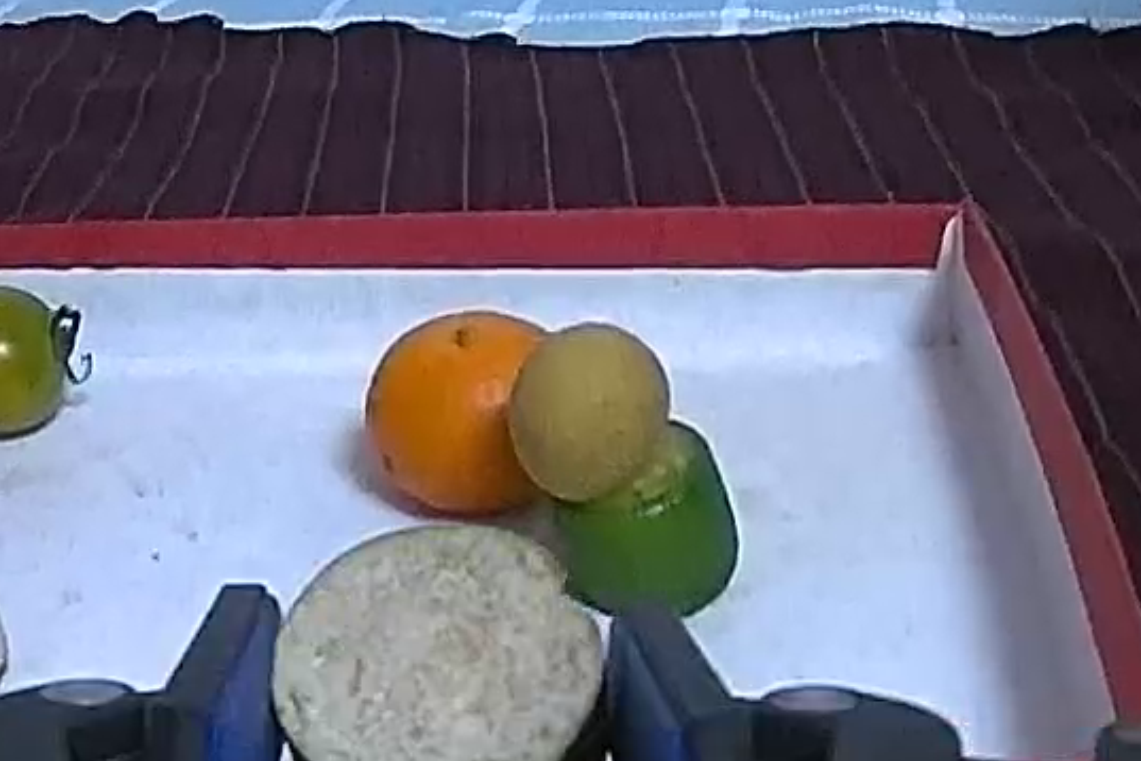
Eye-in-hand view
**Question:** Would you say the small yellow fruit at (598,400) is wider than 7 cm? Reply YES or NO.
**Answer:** NO

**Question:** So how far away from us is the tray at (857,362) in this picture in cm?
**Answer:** Approx. 35.2 cm

